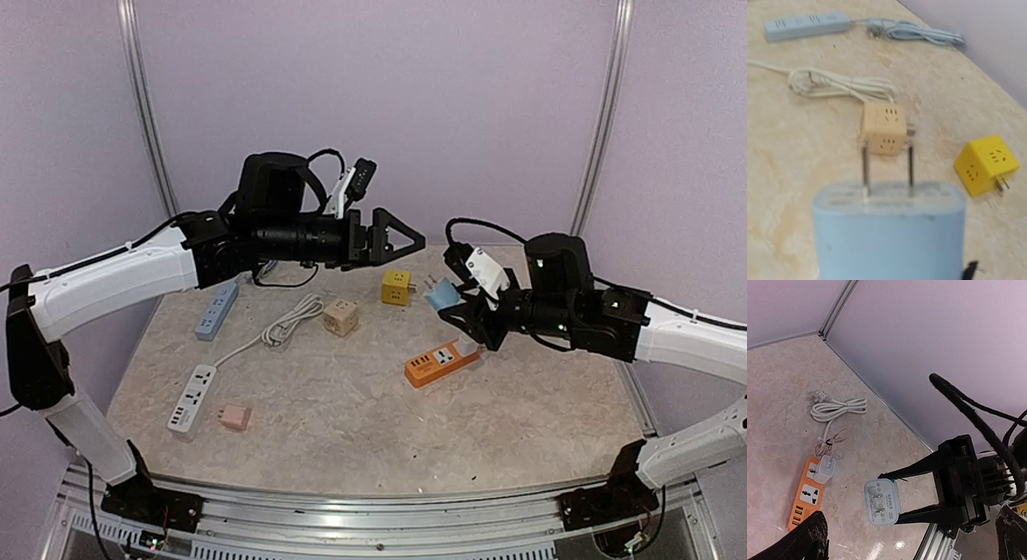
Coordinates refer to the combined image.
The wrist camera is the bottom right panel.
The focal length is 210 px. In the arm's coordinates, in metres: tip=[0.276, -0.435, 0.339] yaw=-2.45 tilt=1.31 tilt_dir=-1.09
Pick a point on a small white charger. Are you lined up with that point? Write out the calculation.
Small white charger: at (826, 469)
Going straight down, the gripper lands at: (801, 554)
Gap right in the picture ~ 0.003 m
Gap up in the picture ~ 0.154 m
Picture right, in the arm's axes = (cos(yaw), sin(yaw)) = (cos(-2.45), sin(-2.45)) = (-0.770, -0.638)
Picture up, in the arm's axes = (-sin(yaw), cos(yaw)) = (0.638, -0.770)
Move = gap right * picture right + gap up * picture up = 0.003 * (-0.770, -0.638) + 0.154 * (0.638, -0.770) = (0.096, -0.120) m
New position = tip + move = (0.276, -0.435) + (0.096, -0.120) = (0.372, -0.555) m
Distance to move = sqrt(0.096**2 + (-0.120)**2) = 0.154 m
Lined up (within 0.02 m)? 0.154 >= 0.02, so no
